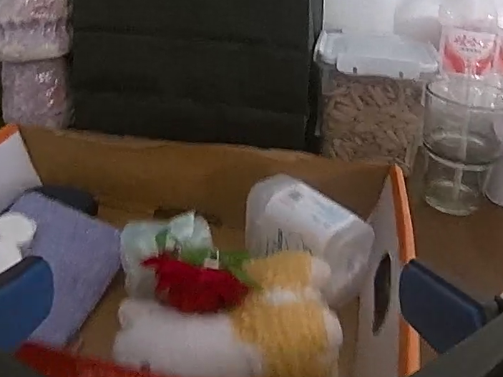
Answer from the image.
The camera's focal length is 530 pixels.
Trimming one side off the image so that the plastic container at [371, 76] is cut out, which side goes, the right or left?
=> right
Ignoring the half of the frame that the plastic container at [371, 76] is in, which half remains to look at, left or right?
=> left
